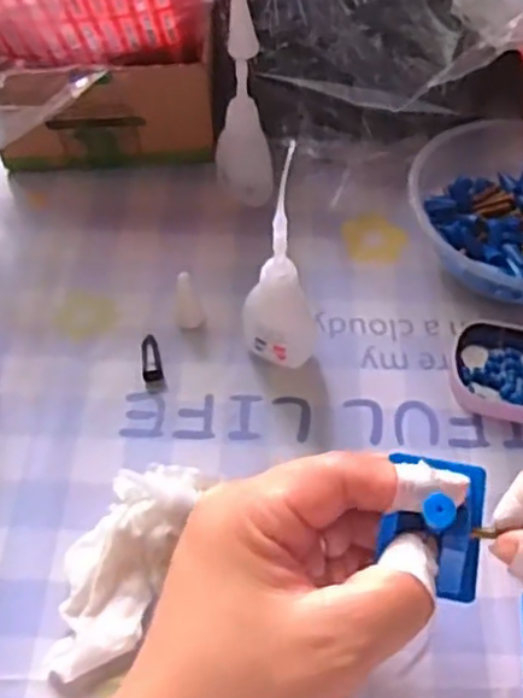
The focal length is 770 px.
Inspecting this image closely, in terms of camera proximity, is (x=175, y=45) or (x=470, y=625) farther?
(x=175, y=45)

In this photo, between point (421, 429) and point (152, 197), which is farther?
point (152, 197)

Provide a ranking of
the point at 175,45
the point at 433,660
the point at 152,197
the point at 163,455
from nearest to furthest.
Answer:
the point at 433,660 → the point at 163,455 → the point at 175,45 → the point at 152,197

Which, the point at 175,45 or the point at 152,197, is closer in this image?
the point at 175,45

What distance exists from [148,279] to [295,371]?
0.311ft

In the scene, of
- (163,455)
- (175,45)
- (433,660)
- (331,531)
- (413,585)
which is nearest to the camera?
(413,585)

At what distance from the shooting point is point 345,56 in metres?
0.382

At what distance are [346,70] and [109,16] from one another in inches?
4.90

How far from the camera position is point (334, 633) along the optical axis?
0.229m

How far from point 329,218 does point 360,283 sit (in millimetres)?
47

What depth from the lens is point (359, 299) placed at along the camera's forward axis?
0.403m

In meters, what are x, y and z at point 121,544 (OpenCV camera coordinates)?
(-0.055, 0.075, 0.319)

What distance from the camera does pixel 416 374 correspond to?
1.238 feet

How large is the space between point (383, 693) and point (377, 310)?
0.571 ft

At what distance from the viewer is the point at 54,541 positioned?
337 mm

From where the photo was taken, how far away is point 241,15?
1.137 feet

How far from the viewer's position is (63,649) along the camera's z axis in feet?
1.017

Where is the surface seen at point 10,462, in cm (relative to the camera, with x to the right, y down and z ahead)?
(-11.2, 4.9, 35.9)

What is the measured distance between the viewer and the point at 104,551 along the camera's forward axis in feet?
1.049

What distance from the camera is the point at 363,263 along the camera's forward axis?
416 millimetres

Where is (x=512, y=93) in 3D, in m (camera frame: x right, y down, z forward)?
(0.158, -0.160, 0.459)

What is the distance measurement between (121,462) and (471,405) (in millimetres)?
164

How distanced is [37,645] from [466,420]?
0.667 ft
